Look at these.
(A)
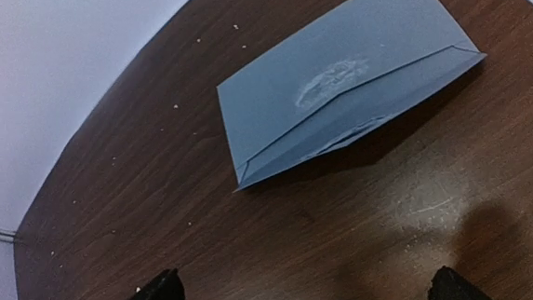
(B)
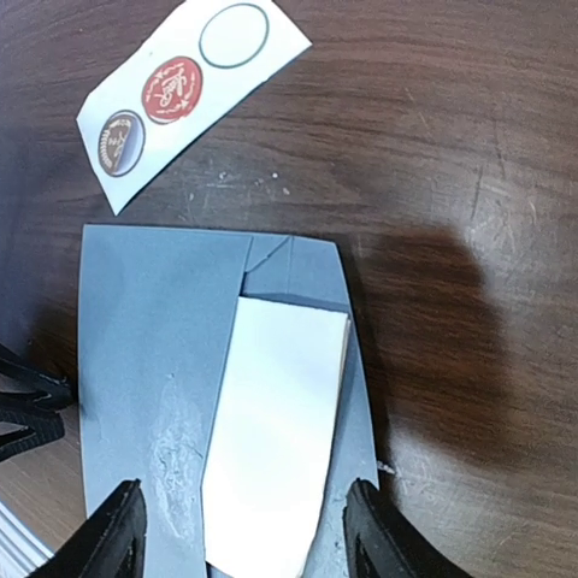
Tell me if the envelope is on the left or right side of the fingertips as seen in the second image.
left

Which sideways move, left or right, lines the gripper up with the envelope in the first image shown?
right

